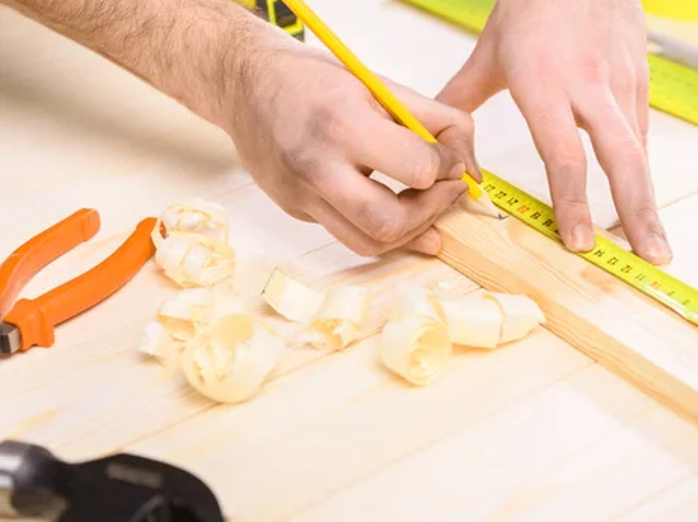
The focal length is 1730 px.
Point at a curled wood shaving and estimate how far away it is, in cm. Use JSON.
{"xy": [490, 317], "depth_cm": 81.1}
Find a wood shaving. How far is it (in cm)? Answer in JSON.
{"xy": [231, 358], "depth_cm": 78.6}
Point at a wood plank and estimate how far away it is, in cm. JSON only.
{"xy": [633, 332], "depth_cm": 80.0}
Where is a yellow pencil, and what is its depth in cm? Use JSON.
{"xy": [352, 64], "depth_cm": 87.9}
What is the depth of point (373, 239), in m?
0.868
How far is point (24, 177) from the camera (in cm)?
97.1
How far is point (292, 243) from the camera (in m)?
0.910
